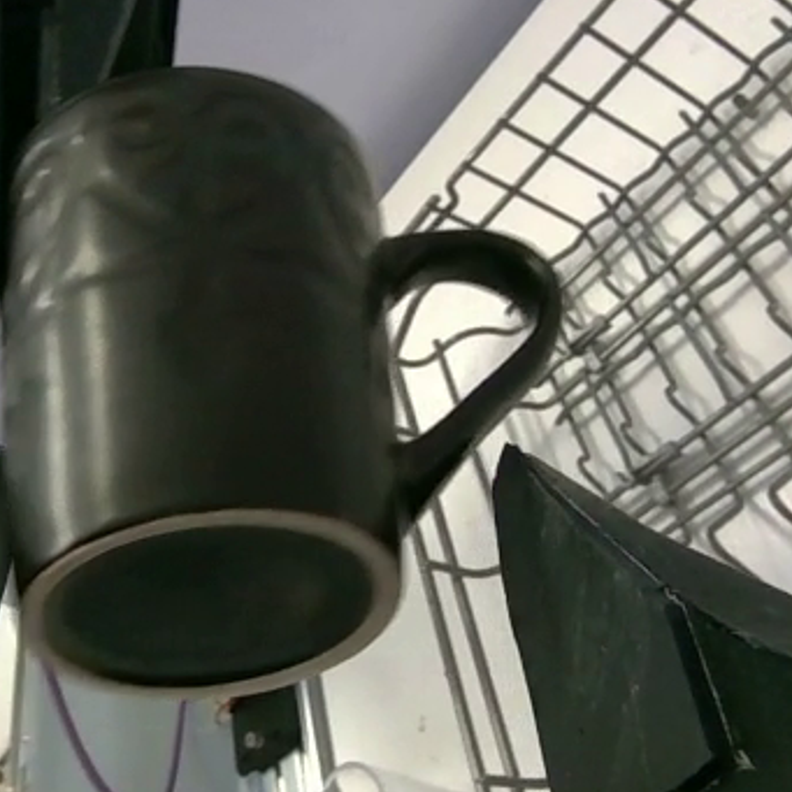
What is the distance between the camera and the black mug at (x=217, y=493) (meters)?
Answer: 0.101 m.
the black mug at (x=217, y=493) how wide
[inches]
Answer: 2.7 in.
